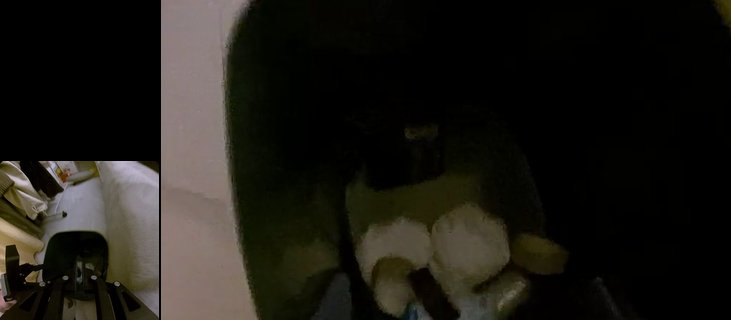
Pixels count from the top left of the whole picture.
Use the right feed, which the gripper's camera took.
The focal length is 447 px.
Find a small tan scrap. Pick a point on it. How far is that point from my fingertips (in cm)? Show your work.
Where the fingertips would meet: at (463, 278), depth ≈ 13.1 cm
Small tan scrap: at (543, 253), depth ≈ 38.7 cm
Forward = object depth - fingertip depth = 38.7 - 13.1 = 25.6 cm
Right of the fingertips ≈ 7.0 cm
Down from the fingertips ≈ 4.7 cm
Straight-line distance = sqrt(forward^2 + right^2 + down^2) = sqrt(25.6^2 + 7.0^2 + 4.7^2) = 27.0 cm
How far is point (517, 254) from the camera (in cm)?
38.9
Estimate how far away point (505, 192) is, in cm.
41.6
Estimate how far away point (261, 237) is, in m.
0.140
